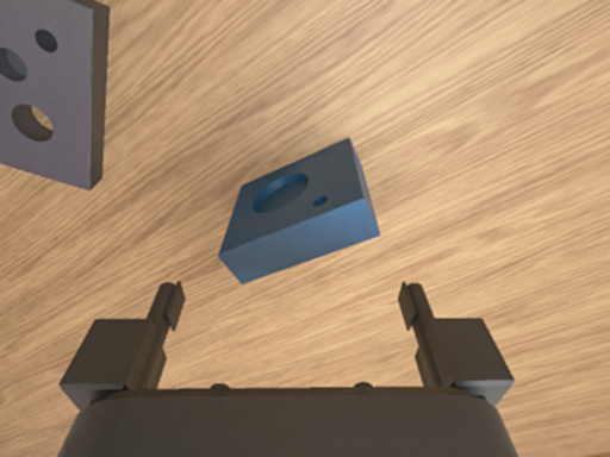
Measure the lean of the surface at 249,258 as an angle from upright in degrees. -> 90°
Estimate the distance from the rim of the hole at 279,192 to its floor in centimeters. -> 0.5 cm
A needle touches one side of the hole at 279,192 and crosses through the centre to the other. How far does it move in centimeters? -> 3.4 cm
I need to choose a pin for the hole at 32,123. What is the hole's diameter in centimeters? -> 2.0 cm
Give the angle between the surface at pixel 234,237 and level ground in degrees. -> 90°
